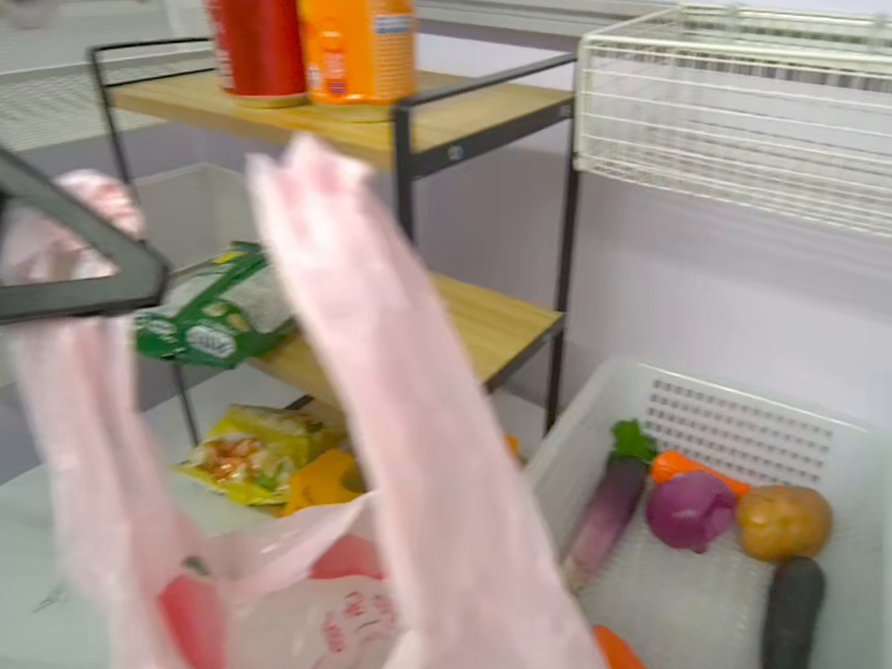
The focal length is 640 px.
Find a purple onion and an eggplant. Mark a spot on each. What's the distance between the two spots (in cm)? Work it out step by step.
Purple onion: pixel (688, 503), depth ≈ 53.4 cm
Eggplant: pixel (796, 590), depth ≈ 48.7 cm
Gap in the image plane ≈ 8.7 cm
Depth gap = 53.4 - 48.7 = 4.7 cm
Total distance = √(gap in the image plane² + depth gap²) = √(8.7² + 4.7²) = 9.9 cm
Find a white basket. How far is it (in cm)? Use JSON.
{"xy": [682, 602], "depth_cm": 52.3}
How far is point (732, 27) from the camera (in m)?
0.48
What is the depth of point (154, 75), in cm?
47.3
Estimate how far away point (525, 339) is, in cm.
51.9
